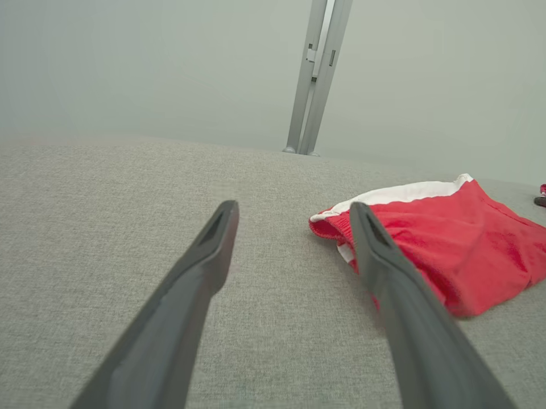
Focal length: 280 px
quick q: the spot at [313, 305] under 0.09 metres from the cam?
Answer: No
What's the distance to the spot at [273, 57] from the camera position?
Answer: Roughly 0.638 metres
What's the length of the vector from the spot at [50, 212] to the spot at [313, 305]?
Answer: Roughly 0.250 metres
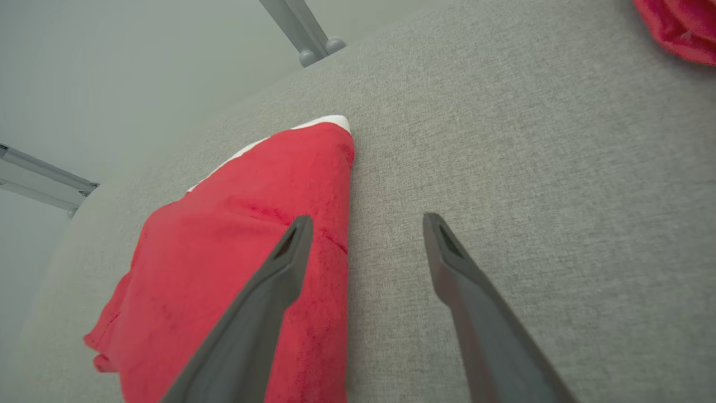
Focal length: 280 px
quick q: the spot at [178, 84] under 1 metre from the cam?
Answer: Yes
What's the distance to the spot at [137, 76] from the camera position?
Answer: Roughly 0.643 metres
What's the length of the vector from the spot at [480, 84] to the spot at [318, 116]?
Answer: Roughly 0.130 metres
